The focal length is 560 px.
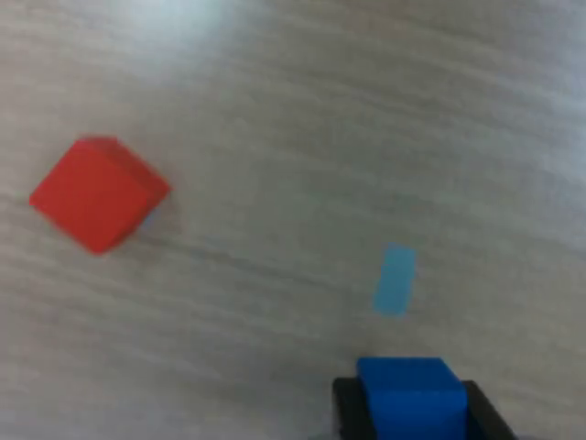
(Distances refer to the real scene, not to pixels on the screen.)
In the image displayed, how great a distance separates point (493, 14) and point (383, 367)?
0.110 metres

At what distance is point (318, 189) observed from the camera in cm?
18.2

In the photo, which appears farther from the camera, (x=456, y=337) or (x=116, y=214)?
(x=456, y=337)

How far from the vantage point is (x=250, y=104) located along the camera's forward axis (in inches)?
6.99

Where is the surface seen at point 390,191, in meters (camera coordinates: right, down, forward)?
(0.032, -0.010, 0.181)

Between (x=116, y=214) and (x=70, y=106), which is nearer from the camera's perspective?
(x=116, y=214)

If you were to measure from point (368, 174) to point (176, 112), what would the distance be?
0.212 feet

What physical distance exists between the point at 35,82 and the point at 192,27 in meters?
0.053

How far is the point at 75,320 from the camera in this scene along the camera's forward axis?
193 mm

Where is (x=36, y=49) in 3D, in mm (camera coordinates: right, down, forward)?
(-80, -54, 177)

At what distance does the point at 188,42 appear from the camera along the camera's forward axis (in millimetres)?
175

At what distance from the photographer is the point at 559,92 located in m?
0.174

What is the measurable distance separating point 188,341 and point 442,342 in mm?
86

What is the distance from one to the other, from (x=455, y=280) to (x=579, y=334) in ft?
0.146

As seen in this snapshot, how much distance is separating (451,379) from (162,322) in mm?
97

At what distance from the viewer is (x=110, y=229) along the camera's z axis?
16.0 cm

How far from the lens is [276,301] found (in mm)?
189

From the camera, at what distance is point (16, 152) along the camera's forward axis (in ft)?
0.601

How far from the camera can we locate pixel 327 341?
0.626 ft

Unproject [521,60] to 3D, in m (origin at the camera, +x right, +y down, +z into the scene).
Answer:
(0.070, -0.049, 0.172)
